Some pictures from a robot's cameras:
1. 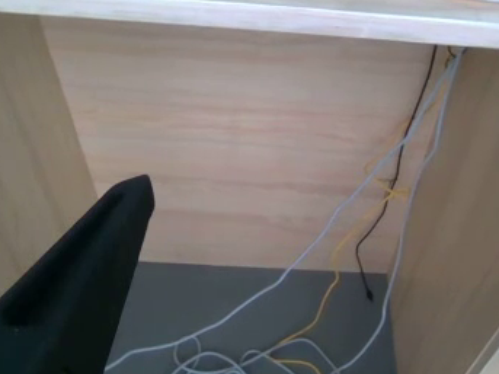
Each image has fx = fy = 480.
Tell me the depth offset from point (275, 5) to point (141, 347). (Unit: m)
0.885 m
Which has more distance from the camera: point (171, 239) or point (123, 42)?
point (171, 239)
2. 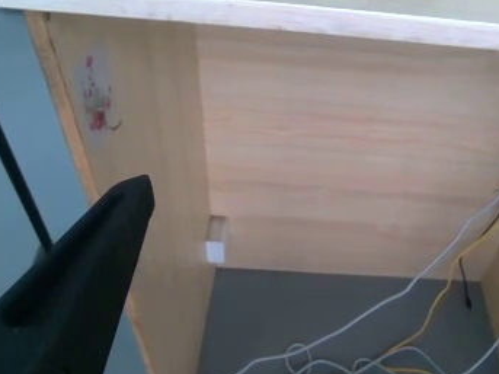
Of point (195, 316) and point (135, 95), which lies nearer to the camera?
point (135, 95)
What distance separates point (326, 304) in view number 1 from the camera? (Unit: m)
1.276 m
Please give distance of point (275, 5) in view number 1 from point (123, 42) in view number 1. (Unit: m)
0.664 m
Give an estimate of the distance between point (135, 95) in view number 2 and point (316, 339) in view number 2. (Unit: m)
0.842 m
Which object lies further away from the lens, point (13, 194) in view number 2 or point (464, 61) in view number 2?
point (13, 194) in view number 2
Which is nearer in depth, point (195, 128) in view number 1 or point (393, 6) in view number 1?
point (393, 6) in view number 1
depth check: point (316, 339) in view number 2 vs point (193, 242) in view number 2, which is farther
point (316, 339) in view number 2
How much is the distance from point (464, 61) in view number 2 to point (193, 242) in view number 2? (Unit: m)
0.629 m
